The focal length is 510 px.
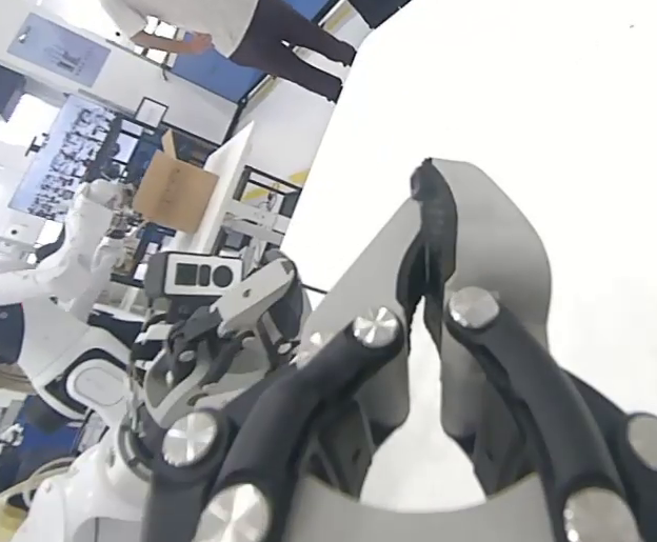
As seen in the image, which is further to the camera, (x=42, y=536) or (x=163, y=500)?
(x=42, y=536)

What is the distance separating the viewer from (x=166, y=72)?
4636 millimetres

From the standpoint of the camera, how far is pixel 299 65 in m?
2.267

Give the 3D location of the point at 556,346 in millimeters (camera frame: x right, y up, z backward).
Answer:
(125, -40, -244)

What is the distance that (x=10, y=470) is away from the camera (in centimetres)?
402.0

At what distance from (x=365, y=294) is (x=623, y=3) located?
1.005ft

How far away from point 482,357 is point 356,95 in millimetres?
667

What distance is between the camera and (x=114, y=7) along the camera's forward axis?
1981 mm

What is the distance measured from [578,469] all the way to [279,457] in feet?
0.132

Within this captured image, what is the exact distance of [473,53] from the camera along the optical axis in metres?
0.419

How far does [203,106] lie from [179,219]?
132.31 inches

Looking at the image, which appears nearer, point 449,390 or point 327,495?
point 327,495

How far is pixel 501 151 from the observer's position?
13.21 inches

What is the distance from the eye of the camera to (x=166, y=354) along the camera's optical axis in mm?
321

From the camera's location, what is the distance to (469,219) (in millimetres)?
103

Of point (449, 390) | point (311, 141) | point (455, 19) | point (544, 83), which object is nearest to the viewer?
point (449, 390)

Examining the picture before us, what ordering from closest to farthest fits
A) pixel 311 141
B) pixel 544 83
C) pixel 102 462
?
pixel 544 83 < pixel 102 462 < pixel 311 141

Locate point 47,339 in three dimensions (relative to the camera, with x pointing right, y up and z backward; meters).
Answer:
(-0.791, -0.179, -1.669)

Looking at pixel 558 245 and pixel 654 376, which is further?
pixel 558 245

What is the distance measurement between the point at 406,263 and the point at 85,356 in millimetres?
1870

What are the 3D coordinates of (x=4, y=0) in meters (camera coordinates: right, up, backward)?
(-2.614, 2.288, -4.329)

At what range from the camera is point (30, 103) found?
4.605 meters

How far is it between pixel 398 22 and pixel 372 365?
2.209 feet
